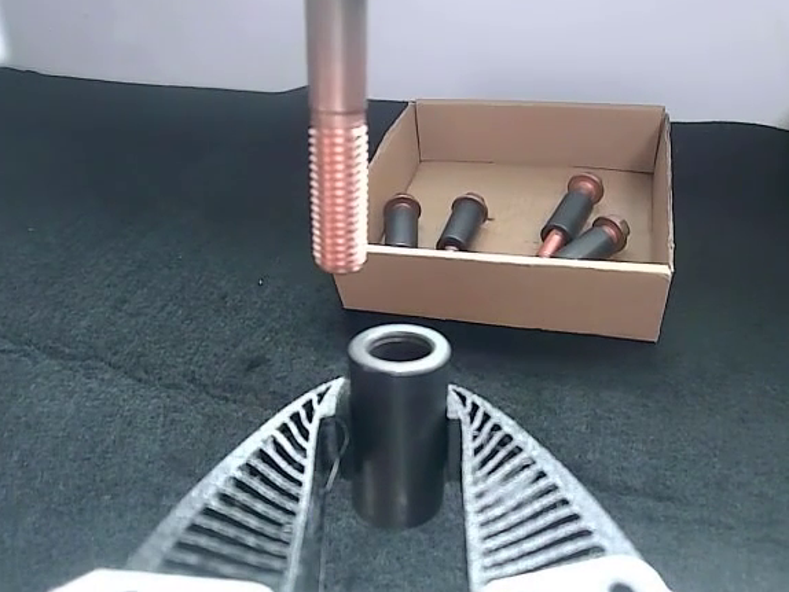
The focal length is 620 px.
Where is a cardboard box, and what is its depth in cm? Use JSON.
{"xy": [513, 289], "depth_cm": 27.7}
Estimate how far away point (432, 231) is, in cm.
35.7
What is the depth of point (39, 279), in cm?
37.6
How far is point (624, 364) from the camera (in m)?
0.275
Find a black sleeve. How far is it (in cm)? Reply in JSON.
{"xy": [396, 437], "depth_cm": 11.7}
